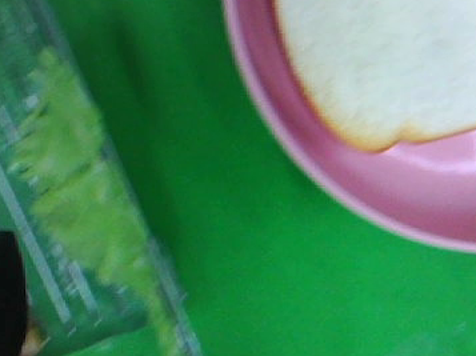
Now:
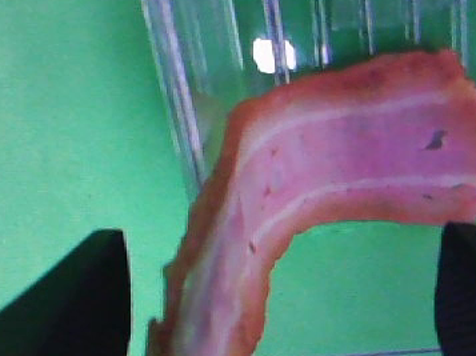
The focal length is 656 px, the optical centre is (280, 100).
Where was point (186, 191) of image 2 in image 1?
out of view
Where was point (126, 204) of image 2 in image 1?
out of view
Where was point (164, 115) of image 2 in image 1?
out of view
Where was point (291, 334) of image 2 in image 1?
out of view
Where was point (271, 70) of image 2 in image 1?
out of view
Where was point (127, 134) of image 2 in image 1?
out of view
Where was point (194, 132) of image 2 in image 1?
out of view
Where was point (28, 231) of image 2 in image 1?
out of view
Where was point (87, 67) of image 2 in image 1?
out of view
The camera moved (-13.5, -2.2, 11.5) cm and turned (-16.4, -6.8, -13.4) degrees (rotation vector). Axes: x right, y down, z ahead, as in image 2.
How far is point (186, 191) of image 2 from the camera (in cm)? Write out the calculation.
Match in image 1: out of view, so can't triangulate
Depth by eye ≈ 18.2 cm
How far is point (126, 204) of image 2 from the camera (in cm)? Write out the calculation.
Match in image 1: out of view, so can't triangulate
Depth by eye ≈ 18.4 cm
